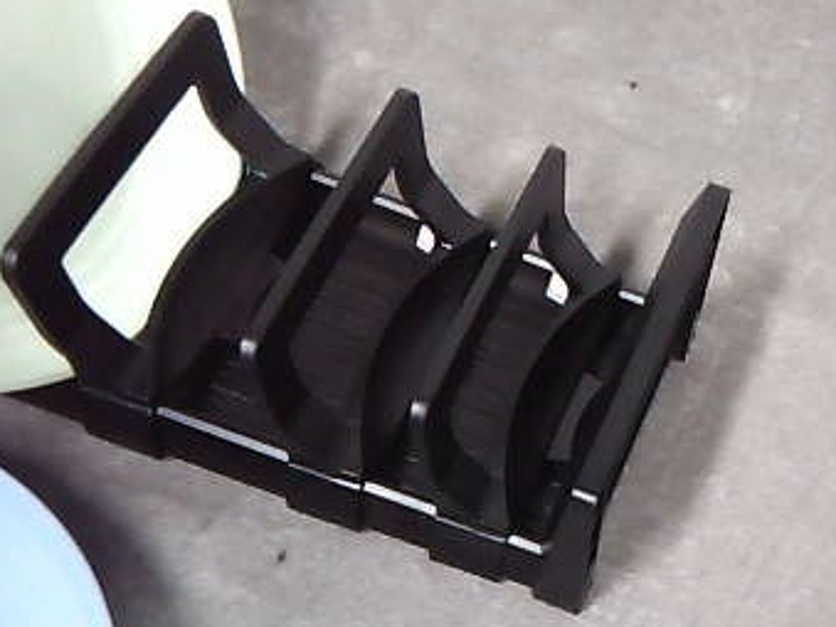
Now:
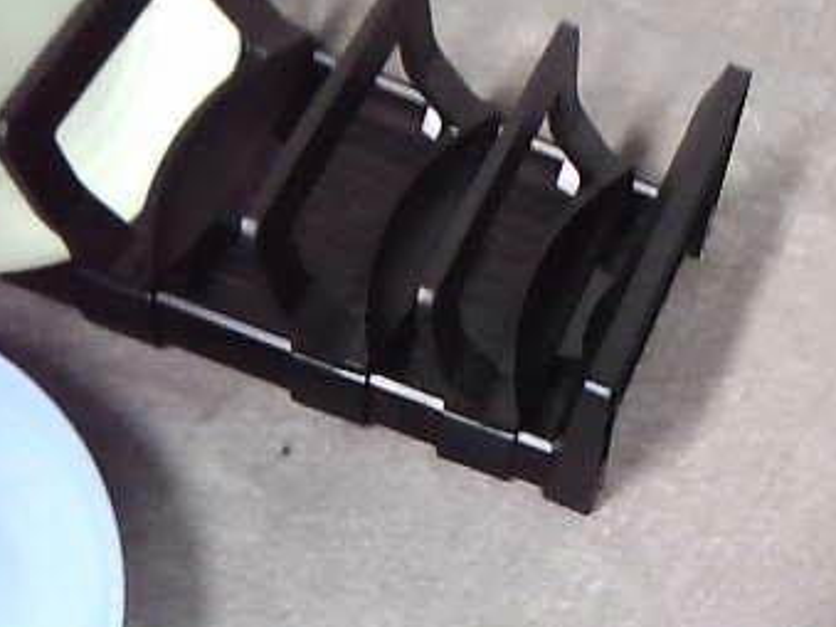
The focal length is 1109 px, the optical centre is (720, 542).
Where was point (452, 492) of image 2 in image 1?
[444, 594]
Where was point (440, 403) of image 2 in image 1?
[432, 508]
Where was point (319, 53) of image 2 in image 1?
[317, 174]
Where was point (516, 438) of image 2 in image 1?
[507, 540]
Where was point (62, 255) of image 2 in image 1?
[66, 372]
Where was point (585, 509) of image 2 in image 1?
[575, 608]
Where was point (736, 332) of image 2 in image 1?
[721, 431]
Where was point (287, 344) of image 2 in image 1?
[283, 454]
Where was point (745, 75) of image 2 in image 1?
[725, 191]
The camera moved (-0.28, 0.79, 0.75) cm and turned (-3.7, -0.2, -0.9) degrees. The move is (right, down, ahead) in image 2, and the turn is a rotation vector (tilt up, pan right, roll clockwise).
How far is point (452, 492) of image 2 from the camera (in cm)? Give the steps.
Same point in image 1: (444, 594)
Lens distortion: small
Without the rotation = (444, 594) rotated by (3.7, 0.2, 0.9) degrees = (448, 518)
Shift in y = 518 - 492 = 26 px
Pixels from centre = 518 - 542 = -24 px
Depth = (focal length * move down - pixels from centre * move ahead) / shift = (1109 * 0.79 - (-24) * 0.75) / 26 = (876.11 - (-18)) / 26 = 894.11 / 26 = 34.4 cm
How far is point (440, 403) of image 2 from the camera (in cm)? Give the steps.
Same point in image 1: (432, 508)
Lens distortion: small
Without the rotation = (432, 508) rotated by (3.7, 0.2, 0.9) degrees = (436, 432)
Shift in y = 432 - 403 = 29 px
Pixels from centre = 432 - 542 = -110 px
Depth = (focal length * move down - pixels from centre * move ahead) / shift = (1109 * 0.79 - (-110) * 0.75) / 29 = (876.11 - (-82.5)) / 29 = 958.61 / 29 = 33.1 cm
